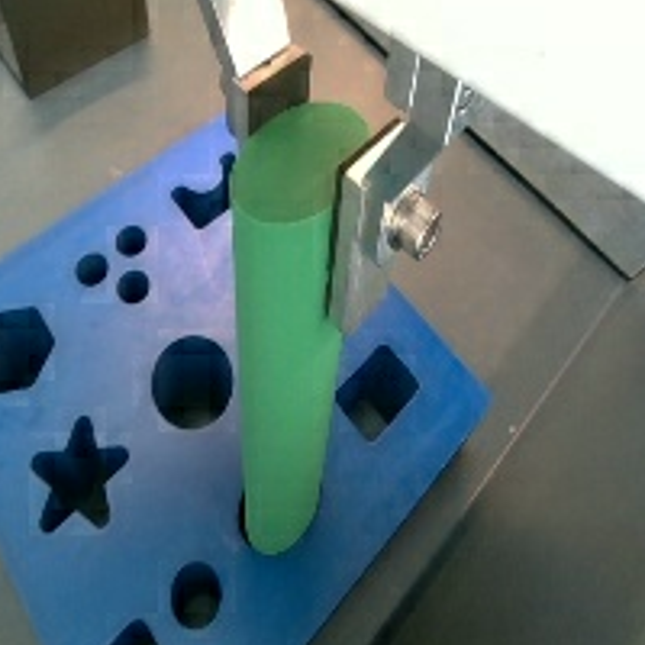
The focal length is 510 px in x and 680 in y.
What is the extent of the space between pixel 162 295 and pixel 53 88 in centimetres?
23.6

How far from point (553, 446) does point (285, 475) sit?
0.177 m

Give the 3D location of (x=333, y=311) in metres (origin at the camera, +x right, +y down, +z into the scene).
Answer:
(0.003, -0.002, 0.130)

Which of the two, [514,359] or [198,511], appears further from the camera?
[514,359]

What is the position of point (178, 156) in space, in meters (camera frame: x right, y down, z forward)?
(-0.095, -0.082, 0.331)

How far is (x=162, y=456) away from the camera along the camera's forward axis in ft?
0.789

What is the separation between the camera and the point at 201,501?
23.4 cm

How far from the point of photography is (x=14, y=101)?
15.85 inches

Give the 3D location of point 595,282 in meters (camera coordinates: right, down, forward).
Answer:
(0.207, -0.023, 0.405)

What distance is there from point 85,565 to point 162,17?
0.402 meters

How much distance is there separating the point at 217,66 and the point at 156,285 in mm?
233

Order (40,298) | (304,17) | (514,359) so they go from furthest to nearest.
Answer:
(304,17) > (514,359) > (40,298)

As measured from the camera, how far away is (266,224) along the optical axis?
11.4cm

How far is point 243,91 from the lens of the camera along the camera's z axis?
12.7cm

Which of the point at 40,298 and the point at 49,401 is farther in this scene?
the point at 40,298

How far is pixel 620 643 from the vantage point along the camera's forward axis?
0.502 feet

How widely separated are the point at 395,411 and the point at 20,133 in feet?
1.093

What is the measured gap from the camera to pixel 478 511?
29.7 centimetres

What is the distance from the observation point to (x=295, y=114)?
0.134m

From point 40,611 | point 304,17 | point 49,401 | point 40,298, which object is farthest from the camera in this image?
point 304,17

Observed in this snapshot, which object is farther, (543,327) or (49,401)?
(543,327)

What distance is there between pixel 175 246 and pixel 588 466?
0.235 meters

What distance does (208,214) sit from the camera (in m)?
0.332
